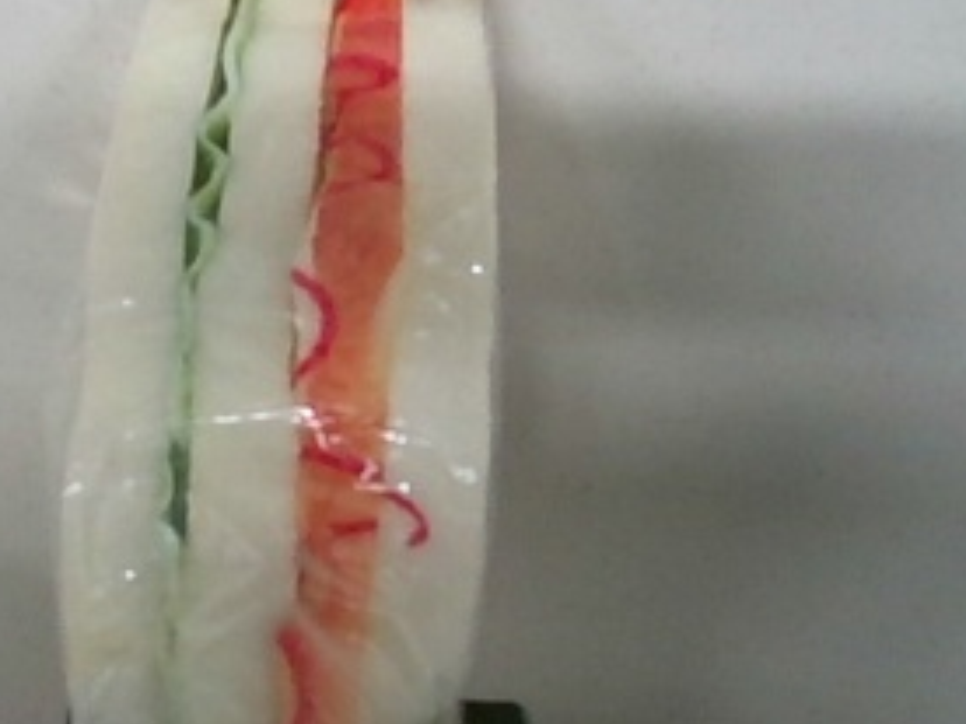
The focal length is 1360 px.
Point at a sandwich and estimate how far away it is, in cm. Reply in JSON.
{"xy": [288, 515], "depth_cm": 14.5}
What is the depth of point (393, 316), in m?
0.15
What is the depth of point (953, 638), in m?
0.23
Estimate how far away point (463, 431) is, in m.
0.15
